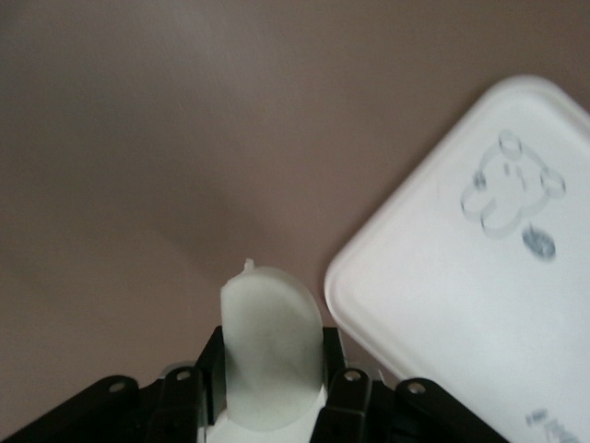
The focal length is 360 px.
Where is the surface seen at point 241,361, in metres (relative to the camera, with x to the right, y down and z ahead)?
(-0.022, 0.054, 0.141)

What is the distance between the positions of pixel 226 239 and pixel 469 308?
187 millimetres

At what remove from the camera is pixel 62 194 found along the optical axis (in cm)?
27.7

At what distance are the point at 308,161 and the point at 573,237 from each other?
0.20 m

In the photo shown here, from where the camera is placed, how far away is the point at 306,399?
0.14m

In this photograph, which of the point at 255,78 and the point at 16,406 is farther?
the point at 16,406

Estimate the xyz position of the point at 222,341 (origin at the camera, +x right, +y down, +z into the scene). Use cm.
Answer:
(-3.1, 4.7, 14.6)

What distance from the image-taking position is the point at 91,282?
0.920 feet

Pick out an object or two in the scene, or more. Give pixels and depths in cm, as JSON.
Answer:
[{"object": "plate", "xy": [461, 277], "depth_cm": 25.9}]

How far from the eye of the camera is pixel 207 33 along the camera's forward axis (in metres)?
0.26

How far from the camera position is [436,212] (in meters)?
0.26

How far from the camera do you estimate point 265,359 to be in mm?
139

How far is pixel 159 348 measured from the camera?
0.921ft

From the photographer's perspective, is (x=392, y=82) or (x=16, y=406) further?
(x=16, y=406)

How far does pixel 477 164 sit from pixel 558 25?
0.358ft

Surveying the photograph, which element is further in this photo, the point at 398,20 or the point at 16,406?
the point at 16,406

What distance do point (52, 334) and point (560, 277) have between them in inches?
15.42

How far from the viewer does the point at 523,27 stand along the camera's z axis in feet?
0.81
